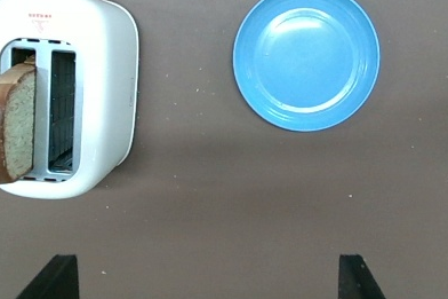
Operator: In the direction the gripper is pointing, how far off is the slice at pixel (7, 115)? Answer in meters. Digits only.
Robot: 0.236
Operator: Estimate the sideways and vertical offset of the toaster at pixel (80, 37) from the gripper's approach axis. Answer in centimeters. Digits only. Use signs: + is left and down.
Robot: (15.2, -9.7)
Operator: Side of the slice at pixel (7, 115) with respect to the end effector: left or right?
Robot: left
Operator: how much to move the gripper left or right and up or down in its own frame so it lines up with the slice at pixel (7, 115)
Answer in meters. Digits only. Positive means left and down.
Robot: (0.199, -0.025)
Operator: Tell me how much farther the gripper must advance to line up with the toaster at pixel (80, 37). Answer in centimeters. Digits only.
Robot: 29.8
